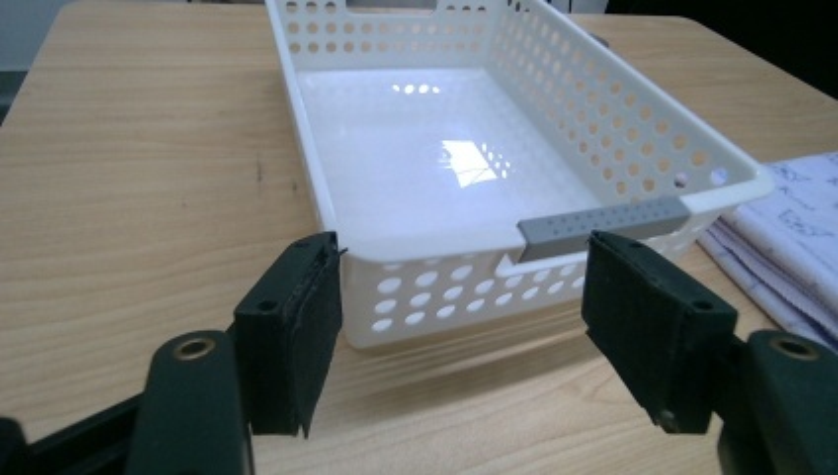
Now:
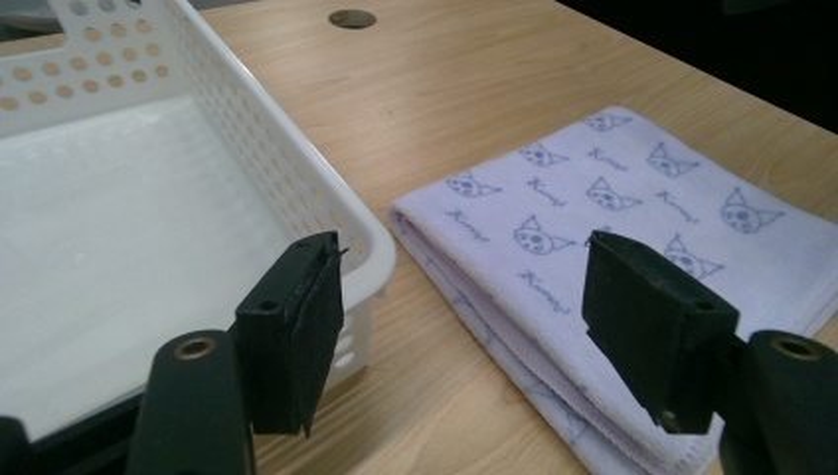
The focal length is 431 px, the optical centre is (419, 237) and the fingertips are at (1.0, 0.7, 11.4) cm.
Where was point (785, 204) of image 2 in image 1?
out of view
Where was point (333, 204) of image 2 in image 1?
[704, 147]
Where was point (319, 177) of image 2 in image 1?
[692, 127]
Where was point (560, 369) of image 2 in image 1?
[832, 310]
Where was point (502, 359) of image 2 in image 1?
[766, 301]
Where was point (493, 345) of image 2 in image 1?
[757, 290]
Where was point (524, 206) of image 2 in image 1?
[781, 202]
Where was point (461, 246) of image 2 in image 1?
[743, 212]
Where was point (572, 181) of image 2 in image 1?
[818, 195]
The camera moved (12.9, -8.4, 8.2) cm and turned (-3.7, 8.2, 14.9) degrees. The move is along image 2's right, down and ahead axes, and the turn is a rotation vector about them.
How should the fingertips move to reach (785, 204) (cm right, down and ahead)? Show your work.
Match in image 1: out of view, so can't triangulate
Estimated depth ≈ 24.4 cm
Right of the camera ≈ 21.0 cm
Down from the camera ≈ -1.9 cm
Offset = (right, down, depth) - fingertips = (21.0, -1.9, 24.4) - (1.0, 0.7, 11.4) = (20.0, -2.6, 13.0) cm
Would closing now pinch that exact spot? no
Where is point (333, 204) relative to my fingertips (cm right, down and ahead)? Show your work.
Match in image 1: (704, 147)
Lens distortion: small
Corrected for the turn = (704, 147) rotated by (3.7, -8.2, -14.9) degrees = (594, 66)
Parallax in x = 594 - 333 = 261 px
Pixels from centre = 594 - 419 = 175 px
Depth = (focal length · move right - pixels from centre · move ahead) / parallax = (431 · 12.9 - 175 · 8.2) / 261 = (5559.9 - 1435) / 261 = 4124.9 / 261 = 15.8 cm
Right of the camera = (x - centre x) · depth / focal length = (333 - 419) · 15.8 / 431 = -3.2 cm
Down from the camera = (y - centre y) · depth / focal length = (204 - 237) · 15.8 / 431 = -1.2 cm
Offset = (right, down, depth) - fingertips = (-3.2, -1.2, 15.8) - (1.0, 0.7, 11.4) = (-4.2, -1.9, 4.4) cm
Would closing now pinch that exact spot? no
